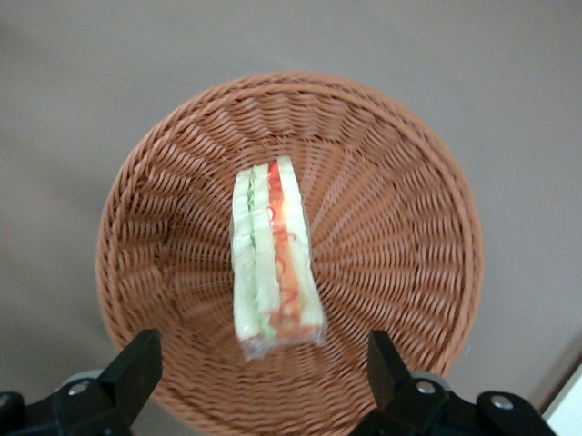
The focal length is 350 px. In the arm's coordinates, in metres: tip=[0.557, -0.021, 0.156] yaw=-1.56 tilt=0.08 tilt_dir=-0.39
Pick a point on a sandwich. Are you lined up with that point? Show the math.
Sandwich: pixel (275, 260)
Going straight down, the gripper lands at: (269, 315)
Gap right in the picture: about 0.003 m
Gap up in the picture: about 0.025 m
Picture right, in the arm's axes = (cos(yaw), sin(yaw)) = (cos(-1.56), sin(-1.56)) = (0.011, -1.000)
Picture up, in the arm's axes = (-sin(yaw), cos(yaw)) = (1.000, 0.011)
Move = gap right * picture right + gap up * picture up = 0.003 * (0.011, -1.000) + 0.025 * (1.000, 0.011) = (0.025, -0.003) m
Goal = tip + move = (0.557, -0.021) + (0.025, -0.003) = (0.582, -0.024) m
Distance to move = sqrt(0.025^2 + (-0.003)^2) = 0.025 m
Lined up (within 0.02 m)? 0.025 >= 0.02, so no
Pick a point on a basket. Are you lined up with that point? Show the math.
Basket: pixel (174, 182)
Going straight down, the gripper lands at: (269, 315)
Gap right in the picture: about -0.078 m
Gap up in the picture: about 0.075 m
Picture right, in the arm's axes = (cos(yaw), sin(yaw)) = (cos(-1.56), sin(-1.56)) = (0.011, -1.000)
Picture up, in the arm's axes = (-sin(yaw), cos(yaw)) = (1.000, 0.011)
Move = gap right * picture right + gap up * picture up = -0.078 * (0.011, -1.000) + 0.075 * (1.000, 0.011) = (0.074, 0.079) m
Goal = tip + move = (0.557, -0.021) + (0.074, 0.079) = (0.631, 0.058) m
Distance to move = sqrt(0.074^2 + 0.079^2) = 0.108 m
Lined up (within 0.02 m)? 0.108 >= 0.02, so no
